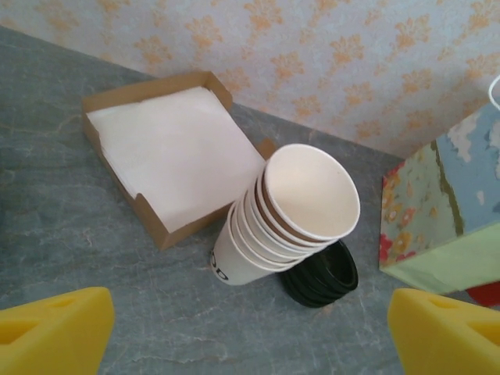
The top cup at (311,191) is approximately 9 centimetres in width.
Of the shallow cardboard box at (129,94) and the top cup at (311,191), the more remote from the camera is the shallow cardboard box.
